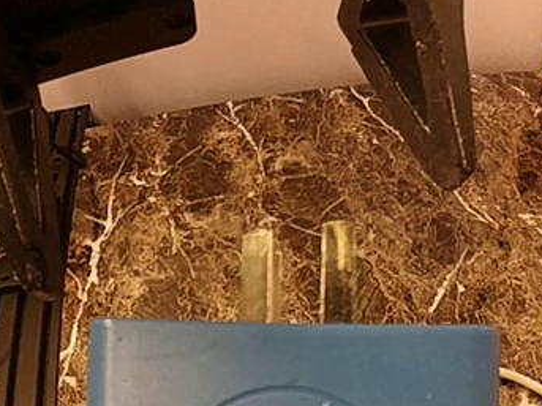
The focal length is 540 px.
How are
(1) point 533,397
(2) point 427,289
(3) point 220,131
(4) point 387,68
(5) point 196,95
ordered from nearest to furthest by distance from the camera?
(4) point 387,68 < (1) point 533,397 < (2) point 427,289 < (3) point 220,131 < (5) point 196,95

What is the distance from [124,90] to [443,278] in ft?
1.569

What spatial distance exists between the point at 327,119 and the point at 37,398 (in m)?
0.448

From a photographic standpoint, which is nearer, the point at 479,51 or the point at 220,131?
the point at 220,131

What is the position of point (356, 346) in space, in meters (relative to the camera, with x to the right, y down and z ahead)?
(0.011, 0.019, 0.068)

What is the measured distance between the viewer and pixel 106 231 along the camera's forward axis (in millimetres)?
536

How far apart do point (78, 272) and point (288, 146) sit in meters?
0.271

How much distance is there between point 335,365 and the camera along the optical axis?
0.067m

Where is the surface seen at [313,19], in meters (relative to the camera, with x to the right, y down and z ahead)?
(0.055, -0.242, 0.688)

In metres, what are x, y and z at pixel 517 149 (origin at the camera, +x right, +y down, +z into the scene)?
(0.290, -0.069, 0.597)

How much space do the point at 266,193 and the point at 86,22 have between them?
1.394 ft

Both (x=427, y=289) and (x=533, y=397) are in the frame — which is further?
(x=427, y=289)

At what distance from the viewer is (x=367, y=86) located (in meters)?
0.705

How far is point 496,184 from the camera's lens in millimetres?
554

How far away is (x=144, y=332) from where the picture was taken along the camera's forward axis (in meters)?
0.071

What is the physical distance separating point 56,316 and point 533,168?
1.730 ft

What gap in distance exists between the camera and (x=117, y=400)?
6.8cm

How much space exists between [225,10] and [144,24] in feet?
1.793

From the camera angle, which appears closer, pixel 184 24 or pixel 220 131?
pixel 184 24

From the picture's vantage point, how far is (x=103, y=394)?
0.225 ft

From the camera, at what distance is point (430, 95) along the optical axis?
0.114 meters

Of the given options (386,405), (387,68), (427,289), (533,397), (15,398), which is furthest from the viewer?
(427,289)

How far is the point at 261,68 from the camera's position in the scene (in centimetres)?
72.2
